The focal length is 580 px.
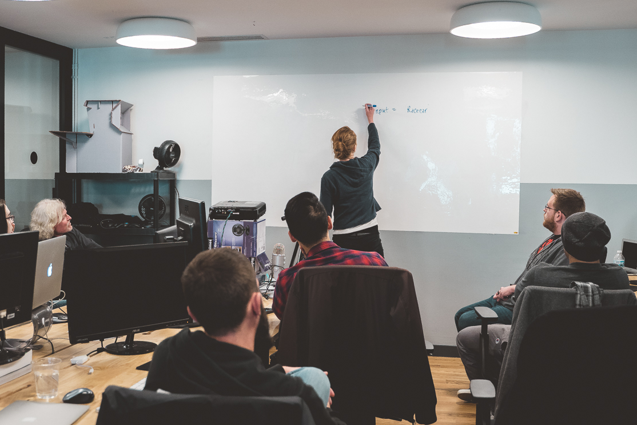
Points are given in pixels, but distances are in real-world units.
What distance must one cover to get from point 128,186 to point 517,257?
3.65m

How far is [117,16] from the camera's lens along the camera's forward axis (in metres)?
4.42

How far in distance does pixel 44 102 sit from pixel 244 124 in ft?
6.34

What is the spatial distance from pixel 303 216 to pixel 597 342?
4.17 ft

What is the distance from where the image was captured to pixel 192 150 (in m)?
5.48

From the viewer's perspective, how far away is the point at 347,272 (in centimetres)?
224

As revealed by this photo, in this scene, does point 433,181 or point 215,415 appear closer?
point 215,415

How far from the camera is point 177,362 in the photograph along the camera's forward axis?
1246 mm

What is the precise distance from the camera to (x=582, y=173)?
4975 millimetres

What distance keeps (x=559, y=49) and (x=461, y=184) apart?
4.48ft

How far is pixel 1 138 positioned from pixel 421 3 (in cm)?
352

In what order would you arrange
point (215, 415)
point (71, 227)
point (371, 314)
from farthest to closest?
point (71, 227), point (371, 314), point (215, 415)

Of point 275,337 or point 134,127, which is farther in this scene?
point 134,127

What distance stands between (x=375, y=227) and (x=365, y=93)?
1215 millimetres

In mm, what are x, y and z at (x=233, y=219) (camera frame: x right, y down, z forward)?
(-535, 43, 3624)

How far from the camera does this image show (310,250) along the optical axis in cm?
262

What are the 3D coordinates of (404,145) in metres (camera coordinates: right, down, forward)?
(0.74, -0.58, 5.10)

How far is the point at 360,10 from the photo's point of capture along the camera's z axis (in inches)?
168

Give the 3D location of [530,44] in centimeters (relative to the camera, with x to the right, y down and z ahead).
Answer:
(176, -141, 497)

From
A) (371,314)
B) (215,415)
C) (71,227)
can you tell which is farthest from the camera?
(71,227)

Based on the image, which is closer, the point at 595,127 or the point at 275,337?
the point at 275,337

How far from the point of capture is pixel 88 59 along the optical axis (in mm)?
5592

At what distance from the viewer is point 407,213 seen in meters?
5.15
